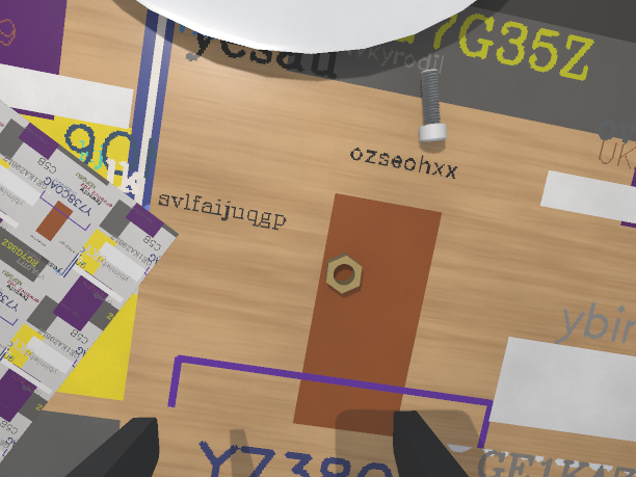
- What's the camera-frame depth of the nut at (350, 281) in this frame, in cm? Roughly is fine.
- 20 cm.
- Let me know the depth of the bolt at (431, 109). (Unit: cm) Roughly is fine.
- 19 cm.
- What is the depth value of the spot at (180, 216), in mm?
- 199 mm.
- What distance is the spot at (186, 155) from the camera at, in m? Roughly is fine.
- 0.20 m.
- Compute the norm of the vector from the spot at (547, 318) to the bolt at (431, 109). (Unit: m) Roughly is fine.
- 0.12 m.
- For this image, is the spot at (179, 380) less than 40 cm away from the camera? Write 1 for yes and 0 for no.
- 1
